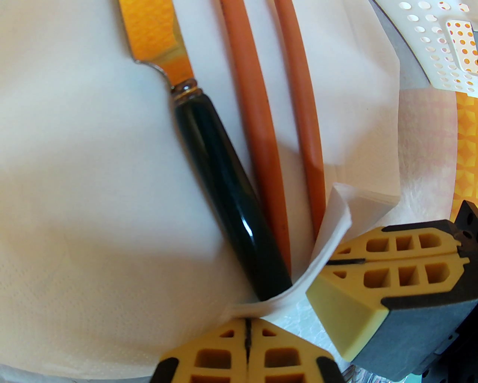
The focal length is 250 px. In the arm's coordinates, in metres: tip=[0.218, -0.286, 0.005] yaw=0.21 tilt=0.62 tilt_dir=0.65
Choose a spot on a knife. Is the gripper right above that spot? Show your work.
Knife: at (157, 44)
Spot straight below the gripper: (227, 316)
Error right in the picture ≈ -0.027 m
Error up in the picture ≈ 0.091 m
Picture right, in the arm's axes = (cos(yaw), sin(yaw)) = (cos(0.21), sin(0.21)) = (0.978, 0.208)
Picture up, in the arm's axes = (-sin(yaw), cos(yaw)) = (-0.208, 0.978)
Move = error right × picture right + error up × picture up = -0.027 × (0.978, 0.208) + 0.091 × (-0.208, 0.978) = (-0.045, 0.083) m
Goal = tip + move = (0.218, -0.286) + (-0.045, 0.083) = (0.173, -0.203) m
Length of the move = √((-0.045)² + 0.083²) = 0.094 m
Lined up (within 0.02 m)? 0.094 ≥ 0.02, so no
